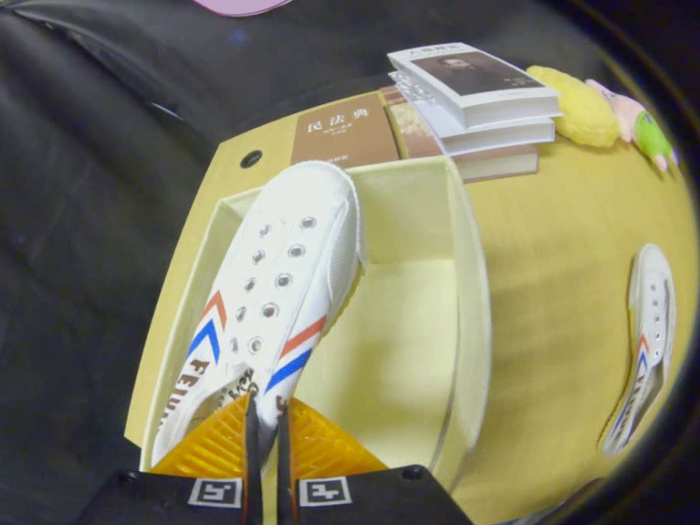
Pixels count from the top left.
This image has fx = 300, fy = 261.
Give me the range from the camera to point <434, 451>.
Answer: 217 mm
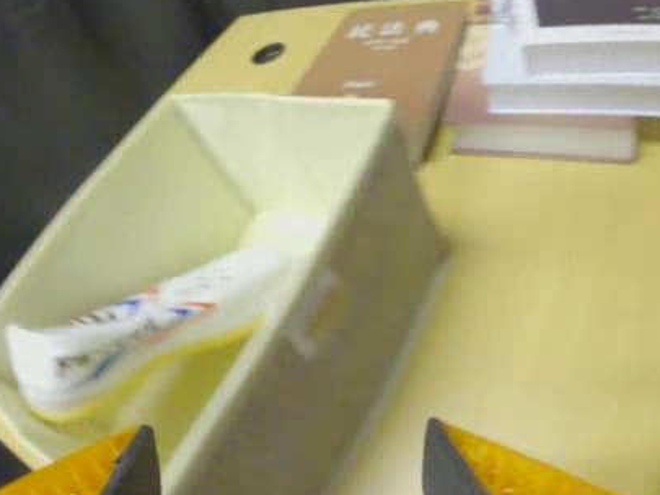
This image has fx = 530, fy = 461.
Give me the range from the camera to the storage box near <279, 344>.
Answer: 227 mm
